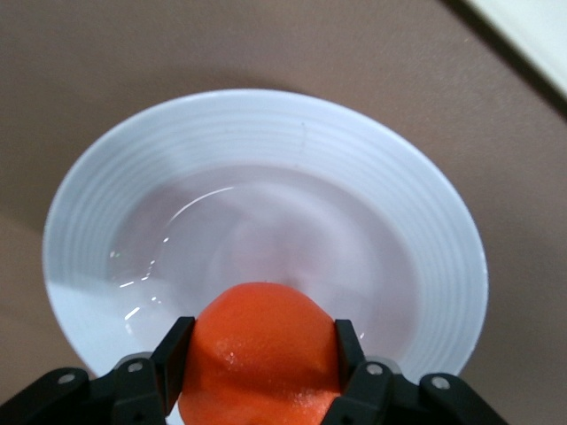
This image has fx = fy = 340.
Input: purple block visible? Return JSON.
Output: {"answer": false}
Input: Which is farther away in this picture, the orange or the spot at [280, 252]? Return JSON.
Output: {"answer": "spot at [280, 252]"}
